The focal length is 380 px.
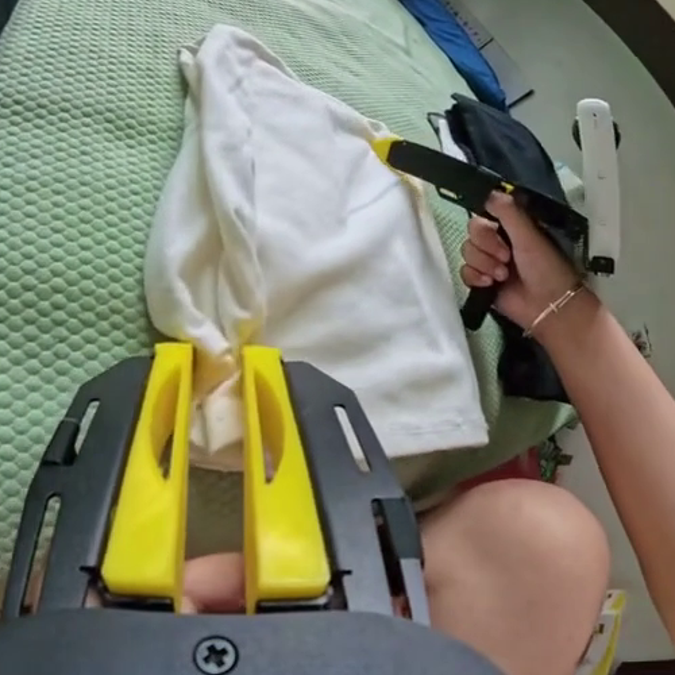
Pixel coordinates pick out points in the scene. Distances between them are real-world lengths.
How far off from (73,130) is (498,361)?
0.443m

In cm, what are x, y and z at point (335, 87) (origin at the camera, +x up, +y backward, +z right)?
(28.2, -38.9, 1.4)

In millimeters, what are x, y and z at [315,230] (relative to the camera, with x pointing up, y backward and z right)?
(67, -236, -12)

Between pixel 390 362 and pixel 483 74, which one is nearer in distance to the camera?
pixel 390 362

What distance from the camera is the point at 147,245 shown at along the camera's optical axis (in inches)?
6.90

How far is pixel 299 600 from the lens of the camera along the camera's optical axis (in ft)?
0.198

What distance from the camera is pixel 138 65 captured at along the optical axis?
20.5 centimetres

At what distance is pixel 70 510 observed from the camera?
0.187 ft

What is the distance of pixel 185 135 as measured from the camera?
211mm

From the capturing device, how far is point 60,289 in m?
0.142

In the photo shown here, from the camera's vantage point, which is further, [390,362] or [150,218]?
[390,362]

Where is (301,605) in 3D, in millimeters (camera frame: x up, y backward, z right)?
(-50, -60, -4)

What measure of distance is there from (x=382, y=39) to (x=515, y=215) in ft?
1.926

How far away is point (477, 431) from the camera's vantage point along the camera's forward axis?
0.297 m

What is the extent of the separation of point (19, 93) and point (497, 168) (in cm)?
52.9

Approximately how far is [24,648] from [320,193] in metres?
0.268

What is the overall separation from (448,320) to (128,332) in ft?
0.839

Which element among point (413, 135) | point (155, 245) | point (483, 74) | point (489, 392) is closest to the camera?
point (155, 245)

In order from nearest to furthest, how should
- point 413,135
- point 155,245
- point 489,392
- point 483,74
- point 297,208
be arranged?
point 155,245 → point 297,208 → point 489,392 → point 413,135 → point 483,74

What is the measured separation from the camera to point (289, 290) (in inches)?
8.61

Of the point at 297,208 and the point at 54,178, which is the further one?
the point at 297,208

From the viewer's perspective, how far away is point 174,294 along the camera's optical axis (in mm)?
169

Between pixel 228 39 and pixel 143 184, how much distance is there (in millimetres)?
162
